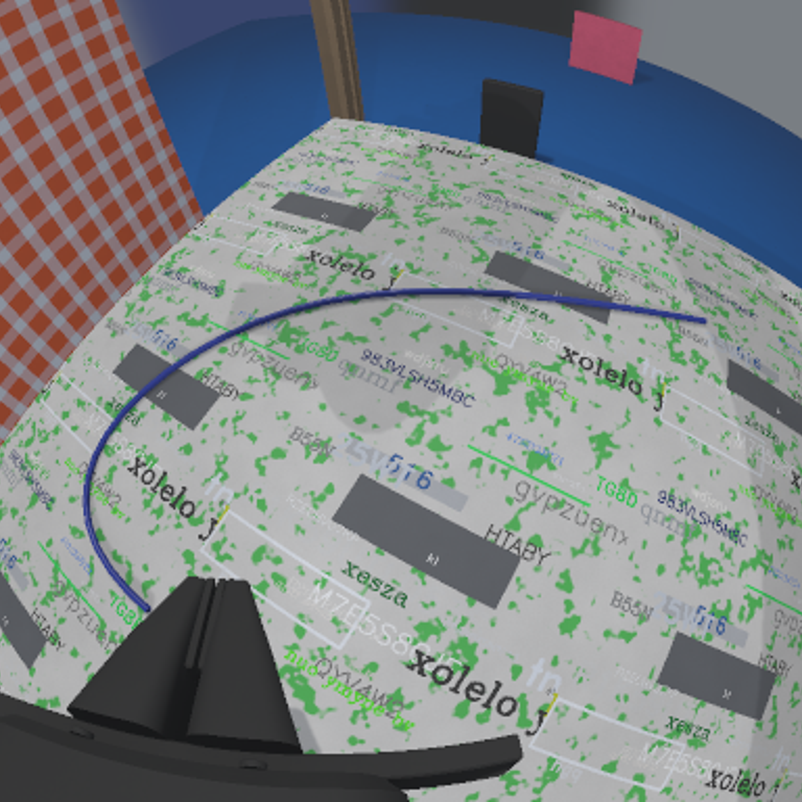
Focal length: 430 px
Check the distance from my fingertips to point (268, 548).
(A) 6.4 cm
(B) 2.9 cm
A
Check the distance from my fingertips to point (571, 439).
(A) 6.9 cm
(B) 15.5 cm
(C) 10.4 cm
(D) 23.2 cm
B
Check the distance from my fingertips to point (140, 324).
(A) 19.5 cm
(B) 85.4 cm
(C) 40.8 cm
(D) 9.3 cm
A
